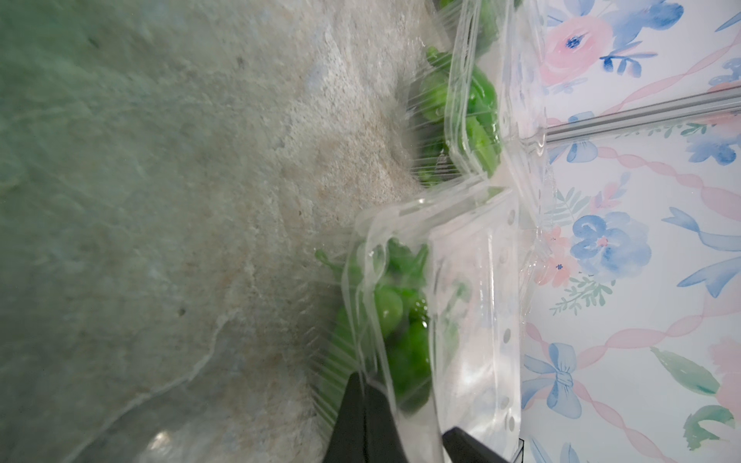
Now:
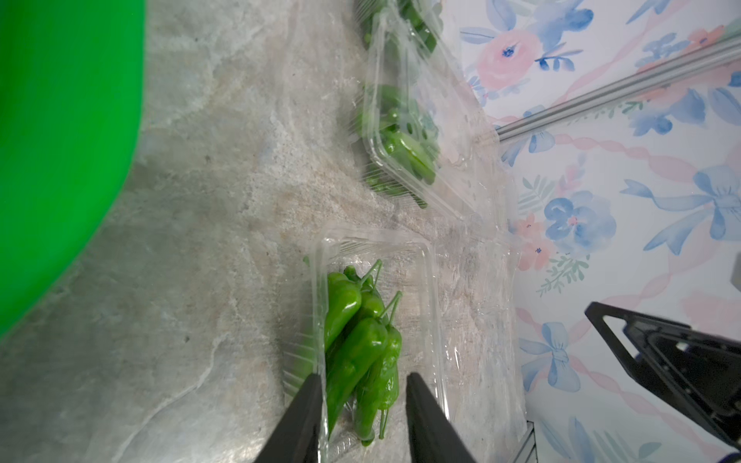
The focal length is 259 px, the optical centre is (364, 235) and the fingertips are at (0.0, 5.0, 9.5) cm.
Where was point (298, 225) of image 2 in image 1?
[340, 184]
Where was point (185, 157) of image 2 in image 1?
[209, 49]
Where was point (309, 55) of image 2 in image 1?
out of view
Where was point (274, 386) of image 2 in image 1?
[287, 386]
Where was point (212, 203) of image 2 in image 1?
[239, 127]
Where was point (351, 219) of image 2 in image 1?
[397, 192]
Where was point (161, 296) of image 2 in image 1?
[151, 245]
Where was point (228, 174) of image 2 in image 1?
[265, 93]
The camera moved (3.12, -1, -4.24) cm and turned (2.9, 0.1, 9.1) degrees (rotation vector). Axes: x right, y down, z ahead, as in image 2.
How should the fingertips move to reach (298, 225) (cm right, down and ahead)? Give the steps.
Match in image 1: (340, 184)
Lens distortion: small
Corrected for the turn = (340, 184) rotated by (-2.9, -0.1, -9.1) degrees = (333, 202)
Shift in x = 333 - 298 = 35 px
Pixels from centre = 333 - 364 = -31 px
Depth = (focal length * move right - pixels from centre * move ahead) / shift = (259 * 3.12 - (-31) * (-4.24)) / 35 = (808.08 - 131.44) / 35 = 676.64 / 35 = 19.3 cm
Right of the camera = (x - centre x) * depth / focal length = (298 - 364) * 19.3 / 259 = -4.9 cm
Down from the camera = (y - centre y) * depth / focal length = (225 - 235) * 19.3 / 259 = -0.7 cm
Offset = (right, down, depth) - fingertips = (-4.9, -0.7, 19.3) - (0.0, 5.0, 9.5) = (-4.9, -5.7, 9.8) cm
Between the fingers? no
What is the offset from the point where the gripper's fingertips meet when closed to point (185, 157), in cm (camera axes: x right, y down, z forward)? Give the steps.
Match in image 1: (209, 49)
Lens distortion: small
Corrected for the turn = (209, 49) rotated by (-2.9, -0.1, -9.1) degrees = (188, 94)
Shift in y = 94 - 157 = -63 px
Pixels from centre = 94 - 235 = -141 px
Depth = (focal length * move down - pixels from centre * move ahead) / shift = (259 * (-1) - (-141) * (-4.24)) / (-63) = (-259 - 597.84) / (-63) = -856.84 / (-63) = 13.6 cm
Right of the camera: about -9.4 cm
Down from the camera: about -3.9 cm
Offset = (right, down, depth) - fingertips = (-9.4, -3.9, 13.6) - (0.0, 5.0, 9.5) = (-9.4, -8.9, 4.1) cm
Between the fingers? no
